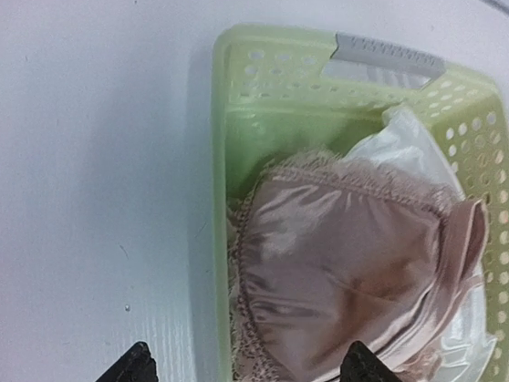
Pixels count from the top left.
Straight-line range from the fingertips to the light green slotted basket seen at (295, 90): 16.1 cm.
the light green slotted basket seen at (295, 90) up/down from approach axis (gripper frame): Up by 6.9 cm.
